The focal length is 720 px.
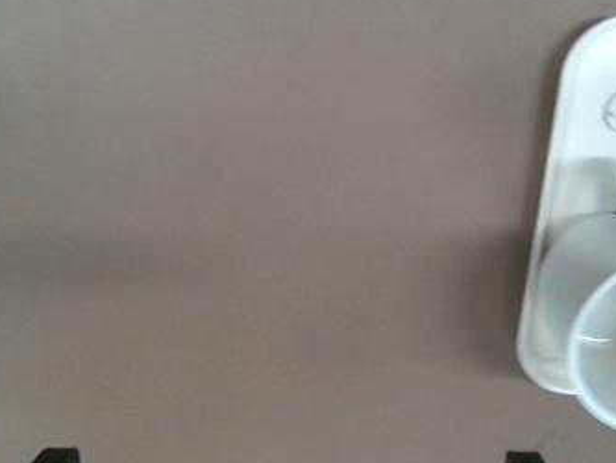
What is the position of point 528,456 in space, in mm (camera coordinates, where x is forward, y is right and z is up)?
(146, 45, -46)

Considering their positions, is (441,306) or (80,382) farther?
(80,382)

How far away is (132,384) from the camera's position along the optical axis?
0.455 meters

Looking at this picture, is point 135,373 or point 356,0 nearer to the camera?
point 356,0

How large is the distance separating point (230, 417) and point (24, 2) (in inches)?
10.67

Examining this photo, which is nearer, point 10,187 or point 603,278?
point 603,278

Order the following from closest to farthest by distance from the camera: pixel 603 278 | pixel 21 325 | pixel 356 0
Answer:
pixel 603 278, pixel 356 0, pixel 21 325

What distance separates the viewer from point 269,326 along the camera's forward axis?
1.435ft

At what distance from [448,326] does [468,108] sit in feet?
0.432

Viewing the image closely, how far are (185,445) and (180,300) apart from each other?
0.100 meters

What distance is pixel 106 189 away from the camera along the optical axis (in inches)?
16.44

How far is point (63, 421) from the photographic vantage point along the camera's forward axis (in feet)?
1.528

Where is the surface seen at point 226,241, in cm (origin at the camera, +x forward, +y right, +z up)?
(42.3, -4.7, -0.6)

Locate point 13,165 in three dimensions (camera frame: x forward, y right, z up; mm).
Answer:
(417, -169, 38)

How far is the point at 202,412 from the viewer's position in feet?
1.501

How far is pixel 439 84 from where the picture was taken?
38.8cm

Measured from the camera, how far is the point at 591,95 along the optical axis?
382 millimetres

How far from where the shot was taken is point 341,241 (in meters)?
0.418

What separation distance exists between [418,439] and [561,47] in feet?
0.828

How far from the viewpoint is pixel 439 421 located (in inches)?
17.73

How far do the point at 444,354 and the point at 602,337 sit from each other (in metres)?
0.094

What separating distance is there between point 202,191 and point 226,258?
4.2cm

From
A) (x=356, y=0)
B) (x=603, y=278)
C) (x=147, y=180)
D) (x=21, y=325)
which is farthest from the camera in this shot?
(x=21, y=325)
